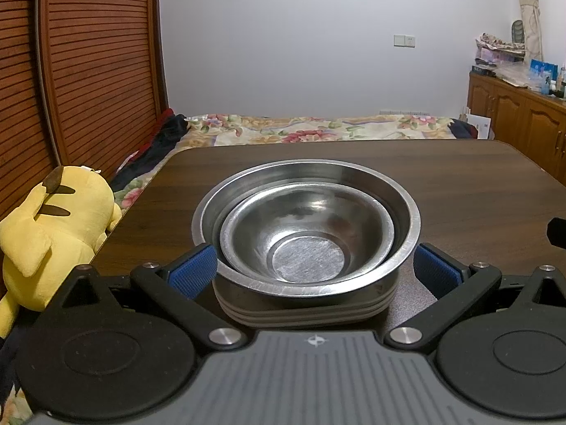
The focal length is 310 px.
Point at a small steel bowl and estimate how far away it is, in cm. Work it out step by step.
Position in the image: (307, 255)
Opposite edges: (220, 232), (394, 232)
Size in pixels = 394 - 220 = 174 px
Actual size ~ 13.9 cm
Depth = focal length * actual size / size in pixels = 310 * 13.9 / 174 = 24.8 cm
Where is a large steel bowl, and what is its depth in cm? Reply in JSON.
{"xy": [216, 202], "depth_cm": 25.5}
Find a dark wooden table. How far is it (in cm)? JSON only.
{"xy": [479, 186], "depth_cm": 41.7}
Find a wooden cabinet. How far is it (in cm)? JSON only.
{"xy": [558, 136], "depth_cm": 125.9}
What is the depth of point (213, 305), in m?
0.242
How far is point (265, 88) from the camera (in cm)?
222.1
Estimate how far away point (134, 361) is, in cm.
4.5
